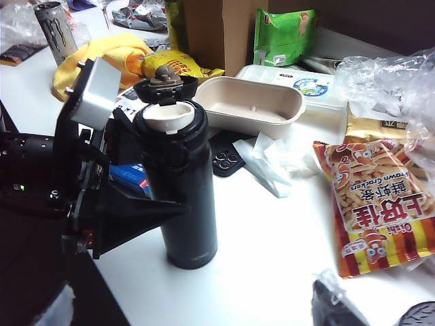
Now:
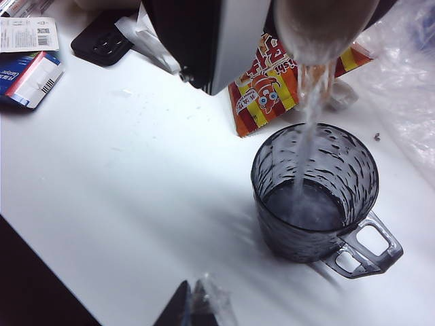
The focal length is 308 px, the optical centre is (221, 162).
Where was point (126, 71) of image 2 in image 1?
[237, 186]
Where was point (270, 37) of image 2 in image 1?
[385, 200]
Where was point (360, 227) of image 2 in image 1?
out of view
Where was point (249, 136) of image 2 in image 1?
[350, 279]
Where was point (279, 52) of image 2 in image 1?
[392, 215]
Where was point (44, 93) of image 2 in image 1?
hidden
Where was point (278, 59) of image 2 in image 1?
[390, 221]
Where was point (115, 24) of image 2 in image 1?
[233, 144]
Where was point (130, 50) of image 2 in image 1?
[243, 168]
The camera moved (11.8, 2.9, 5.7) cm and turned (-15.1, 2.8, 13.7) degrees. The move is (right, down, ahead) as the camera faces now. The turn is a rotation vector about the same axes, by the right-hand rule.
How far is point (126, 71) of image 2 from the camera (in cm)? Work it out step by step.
Same point in image 1: (237, 186)
Lens distortion: small
Without the rotation = (237, 186) rotated by (15.1, -2.8, -13.7) degrees = (218, 102)
Shift in x = 218 - 126 = 92 px
Pixels from centre = 218 - 221 = -3 px
Depth = (focal length · move right - pixels from centre · move ahead) / shift = (308 · 11.8 - (-3) · 5.7) / 92 = (3634.4 - (-17.1)) / 92 = 3651.5 / 92 = 39.7 cm
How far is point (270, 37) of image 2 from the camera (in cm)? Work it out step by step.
Same point in image 1: (385, 200)
Lens distortion: small
Without the rotation = (385, 200) rotated by (15.1, -2.8, -13.7) degrees = (364, 81)
Shift in x = 364 - 270 = 94 px
Pixels from centre = 364 - 221 = 143 px
Depth = (focal length · move right - pixels from centre · move ahead) / shift = (308 · 11.8 - 143 · 5.7) / 94 = (3634.4 - 815.1) / 94 = 2819.3 / 94 = 30.0 cm
